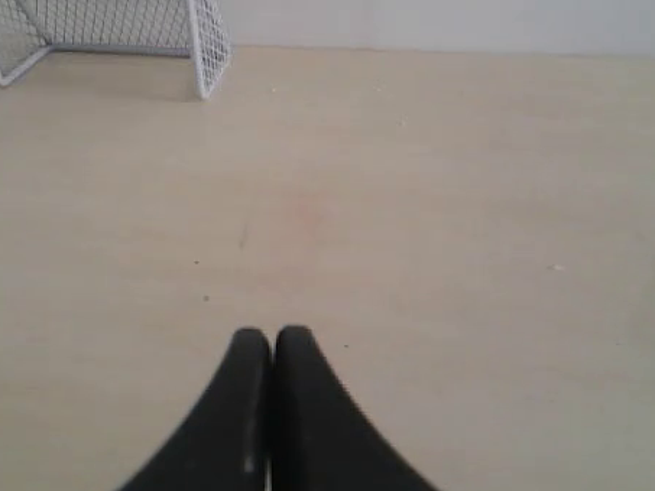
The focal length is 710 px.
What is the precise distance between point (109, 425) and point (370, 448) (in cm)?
29.7

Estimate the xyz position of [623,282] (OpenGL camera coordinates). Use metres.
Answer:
(0.168, -0.020, -0.425)

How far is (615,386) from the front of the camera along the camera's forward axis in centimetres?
36.8

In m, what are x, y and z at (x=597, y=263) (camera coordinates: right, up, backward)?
(0.159, -0.010, -0.438)

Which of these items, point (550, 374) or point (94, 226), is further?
point (94, 226)

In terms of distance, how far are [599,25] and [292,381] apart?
24.51 inches

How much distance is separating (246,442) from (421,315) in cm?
32.9

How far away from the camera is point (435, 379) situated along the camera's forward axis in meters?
0.372

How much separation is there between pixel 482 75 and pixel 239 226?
11.36 inches

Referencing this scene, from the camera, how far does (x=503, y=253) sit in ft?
1.463

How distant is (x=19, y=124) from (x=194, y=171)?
0.179 m

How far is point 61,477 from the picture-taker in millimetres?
329

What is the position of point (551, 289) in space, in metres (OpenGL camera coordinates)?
(0.127, -0.024, -0.421)

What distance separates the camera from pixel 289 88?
626 millimetres

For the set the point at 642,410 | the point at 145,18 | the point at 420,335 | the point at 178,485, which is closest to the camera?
the point at 178,485

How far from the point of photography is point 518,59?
0.657m

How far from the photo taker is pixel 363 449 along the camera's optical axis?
8.3 cm

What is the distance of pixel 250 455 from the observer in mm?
81

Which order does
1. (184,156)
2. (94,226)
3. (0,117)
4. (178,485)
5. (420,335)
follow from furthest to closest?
(0,117), (184,156), (94,226), (420,335), (178,485)

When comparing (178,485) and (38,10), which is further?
(38,10)

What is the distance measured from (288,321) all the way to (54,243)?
0.566ft

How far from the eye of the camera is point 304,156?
53.7 centimetres
